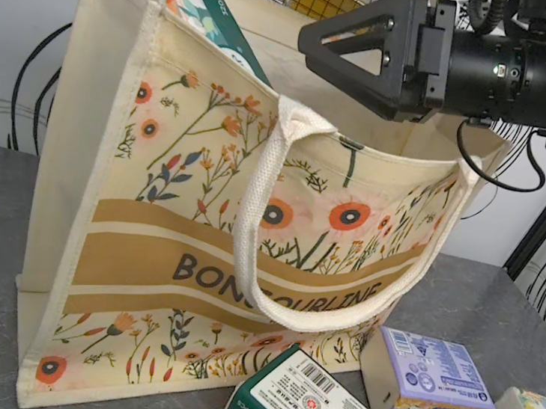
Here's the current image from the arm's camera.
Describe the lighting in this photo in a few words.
Bright, fairly even indoor light

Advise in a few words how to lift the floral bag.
Grip it by its handles

Let me know the depth of the canvas bag seen at (151, 228). (Unit: cm) No need to be exact.
39

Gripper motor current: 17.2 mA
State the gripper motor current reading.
17.2 mA

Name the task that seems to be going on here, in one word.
Packing

